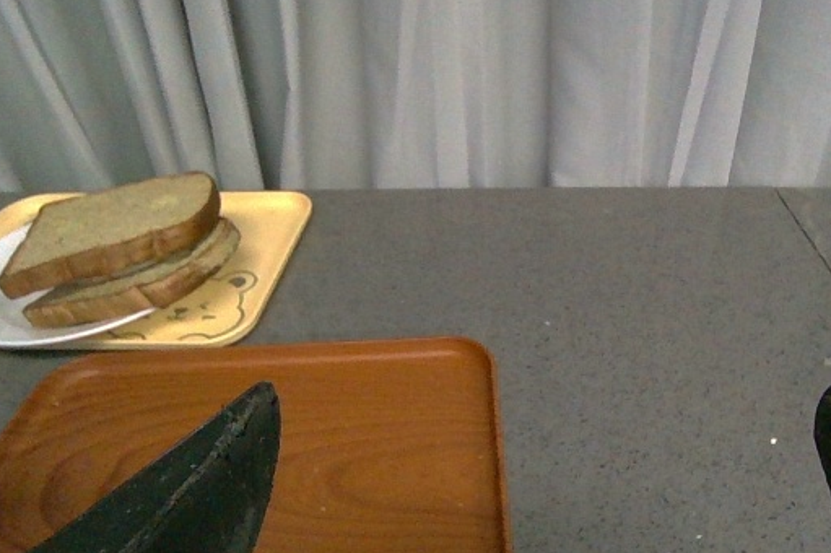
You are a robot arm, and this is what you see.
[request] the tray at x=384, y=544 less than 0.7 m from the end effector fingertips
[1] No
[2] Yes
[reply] 2
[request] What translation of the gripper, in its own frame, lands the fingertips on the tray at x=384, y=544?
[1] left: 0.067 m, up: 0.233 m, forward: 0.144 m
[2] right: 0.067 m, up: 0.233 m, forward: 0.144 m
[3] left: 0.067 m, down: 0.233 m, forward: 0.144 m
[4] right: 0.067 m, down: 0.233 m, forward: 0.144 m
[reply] 3
